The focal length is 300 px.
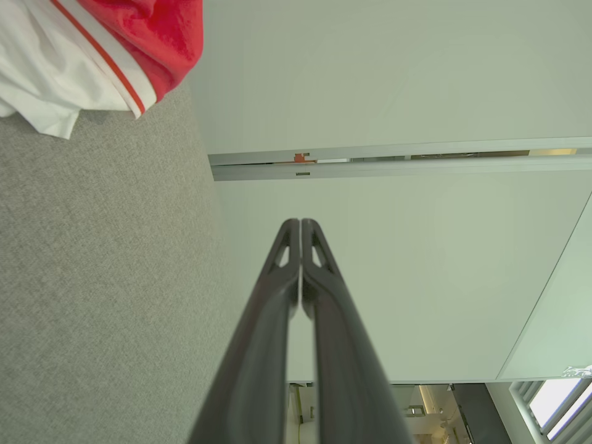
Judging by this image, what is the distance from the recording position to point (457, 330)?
1047 millimetres

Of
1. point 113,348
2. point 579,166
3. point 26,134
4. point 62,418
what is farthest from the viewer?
point 579,166

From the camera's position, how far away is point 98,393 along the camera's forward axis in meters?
0.195

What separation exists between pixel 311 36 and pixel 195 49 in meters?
0.488

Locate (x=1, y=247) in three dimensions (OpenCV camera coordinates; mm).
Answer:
(-140, 12, 135)

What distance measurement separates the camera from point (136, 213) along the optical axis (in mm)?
236

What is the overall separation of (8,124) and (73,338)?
0.407 ft

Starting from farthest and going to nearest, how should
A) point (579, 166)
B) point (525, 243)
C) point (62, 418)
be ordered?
point (525, 243) > point (579, 166) > point (62, 418)

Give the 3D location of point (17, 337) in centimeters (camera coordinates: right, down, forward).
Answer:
(-13.9, 5.8, 14.3)

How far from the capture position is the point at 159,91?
0.607 feet

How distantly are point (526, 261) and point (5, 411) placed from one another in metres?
1.101

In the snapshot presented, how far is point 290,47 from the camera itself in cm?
59.4

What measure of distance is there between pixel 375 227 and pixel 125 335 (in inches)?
27.61

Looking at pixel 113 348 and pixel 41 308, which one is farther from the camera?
pixel 113 348

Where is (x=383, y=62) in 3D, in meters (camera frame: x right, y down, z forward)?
(0.180, -0.329, 0.603)

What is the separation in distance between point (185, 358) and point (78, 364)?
14.8 cm

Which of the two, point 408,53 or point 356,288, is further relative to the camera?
point 356,288

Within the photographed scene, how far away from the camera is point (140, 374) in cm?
23.9

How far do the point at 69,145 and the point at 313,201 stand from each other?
2.115 feet

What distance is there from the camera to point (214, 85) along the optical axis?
2.098 ft

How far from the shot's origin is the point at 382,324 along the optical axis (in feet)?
3.428

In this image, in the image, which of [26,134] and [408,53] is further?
[408,53]

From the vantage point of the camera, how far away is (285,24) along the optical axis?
1.877 ft
